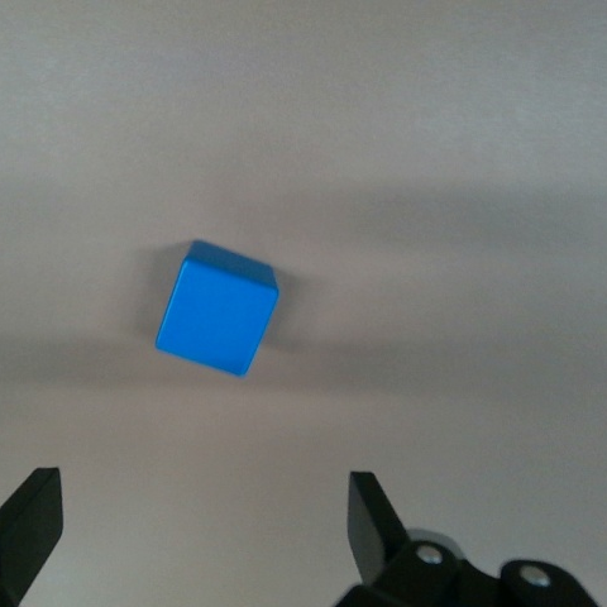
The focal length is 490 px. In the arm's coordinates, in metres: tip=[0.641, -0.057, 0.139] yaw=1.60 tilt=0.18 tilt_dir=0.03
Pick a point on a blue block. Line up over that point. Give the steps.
Blue block: at (223, 297)
Going straight down, the gripper lands at: (219, 370)
Error right in the picture ≈ 0.002 m
Error up in the picture ≈ 0.039 m
Picture right, in the arm's axes = (cos(yaw), sin(yaw)) = (cos(1.60), sin(1.60)) = (-0.029, 1.000)
Picture up, in the arm's axes = (-sin(yaw), cos(yaw)) = (-1.000, -0.029)
Move = error right × picture right + error up × picture up = 0.002 × (-0.029, 1.000) + 0.039 × (-1.000, -0.029) = (-0.039, 0.001) m
Target = tip + move = (0.641, -0.057) + (-0.039, 0.001) = (0.602, -0.056) m
Length of the move = √((-0.039)² + 0.001²) = 0.039 m
Lined up before the move (within 0.02 m)? 0.039 ≥ 0.02, so no
